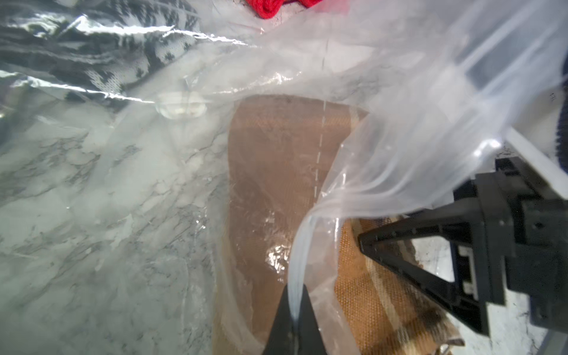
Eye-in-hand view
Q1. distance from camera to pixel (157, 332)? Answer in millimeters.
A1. Approximately 156 millimeters.

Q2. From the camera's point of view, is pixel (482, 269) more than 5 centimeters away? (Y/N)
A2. Y.

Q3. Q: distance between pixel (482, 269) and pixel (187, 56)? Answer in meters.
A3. Approximately 0.323 meters.

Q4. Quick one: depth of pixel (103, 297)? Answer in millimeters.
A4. Approximately 158 millimeters.

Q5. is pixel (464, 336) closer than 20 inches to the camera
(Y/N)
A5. Y.

